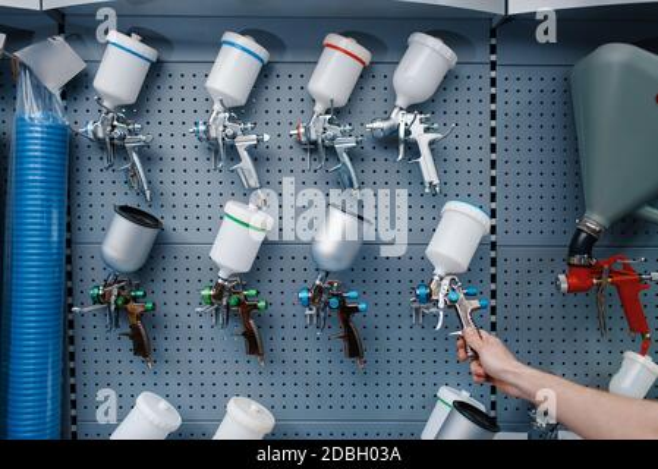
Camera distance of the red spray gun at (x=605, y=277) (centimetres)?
166
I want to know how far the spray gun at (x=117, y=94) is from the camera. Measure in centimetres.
166
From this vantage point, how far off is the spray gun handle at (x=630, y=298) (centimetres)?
168
